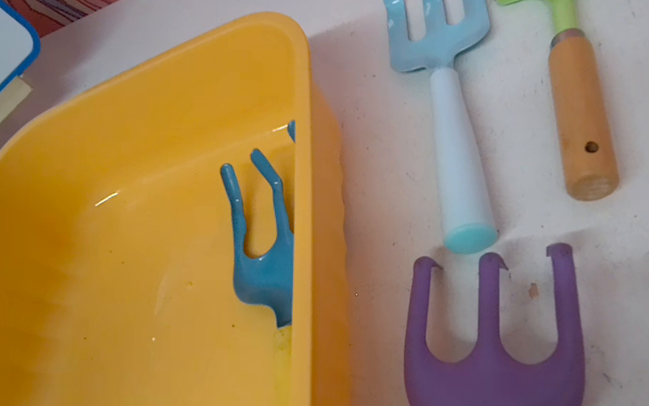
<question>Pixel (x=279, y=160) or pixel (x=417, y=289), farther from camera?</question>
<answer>pixel (x=279, y=160)</answer>
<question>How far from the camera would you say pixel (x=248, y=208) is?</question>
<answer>12.6 in</answer>
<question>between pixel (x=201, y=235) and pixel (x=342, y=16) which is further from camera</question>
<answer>pixel (x=342, y=16)</answer>
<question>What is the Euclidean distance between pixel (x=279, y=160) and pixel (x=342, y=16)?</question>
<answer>5.0 in</answer>
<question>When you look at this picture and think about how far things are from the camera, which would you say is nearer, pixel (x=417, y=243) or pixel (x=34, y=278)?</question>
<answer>pixel (x=417, y=243)</answer>
